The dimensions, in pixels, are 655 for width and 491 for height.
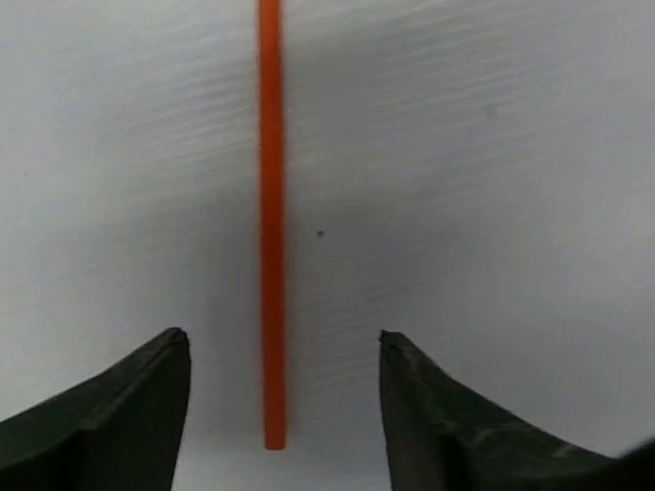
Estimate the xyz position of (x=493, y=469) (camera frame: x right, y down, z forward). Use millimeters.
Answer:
(18, 24, 62)

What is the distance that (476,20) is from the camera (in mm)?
136

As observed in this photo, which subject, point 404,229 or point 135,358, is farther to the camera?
point 404,229

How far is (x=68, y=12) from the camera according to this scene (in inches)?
5.18

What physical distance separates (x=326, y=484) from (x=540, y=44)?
0.147 m

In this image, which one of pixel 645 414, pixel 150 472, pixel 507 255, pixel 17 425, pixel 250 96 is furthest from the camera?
pixel 645 414

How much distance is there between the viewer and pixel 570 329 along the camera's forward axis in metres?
0.172

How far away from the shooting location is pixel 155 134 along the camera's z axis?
14.4 cm

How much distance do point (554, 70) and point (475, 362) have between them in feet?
0.274

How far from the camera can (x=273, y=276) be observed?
0.162 meters

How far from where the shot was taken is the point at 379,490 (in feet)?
0.652

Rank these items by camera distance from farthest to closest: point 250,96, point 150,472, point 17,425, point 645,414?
1. point 645,414
2. point 250,96
3. point 150,472
4. point 17,425

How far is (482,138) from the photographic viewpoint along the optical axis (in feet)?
0.483

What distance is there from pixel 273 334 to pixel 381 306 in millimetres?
32

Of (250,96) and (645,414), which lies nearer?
(250,96)

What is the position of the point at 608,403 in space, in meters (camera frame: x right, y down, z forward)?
(0.087, 0.049, 0.185)

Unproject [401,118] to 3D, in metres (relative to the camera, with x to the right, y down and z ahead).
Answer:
(0.017, -0.030, 0.145)

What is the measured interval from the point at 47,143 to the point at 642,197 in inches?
5.90

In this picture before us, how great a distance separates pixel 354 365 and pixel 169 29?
4.06 inches

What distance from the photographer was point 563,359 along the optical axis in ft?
0.581

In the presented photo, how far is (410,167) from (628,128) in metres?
0.053

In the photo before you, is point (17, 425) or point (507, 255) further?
point (507, 255)

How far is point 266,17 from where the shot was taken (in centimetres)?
13.4
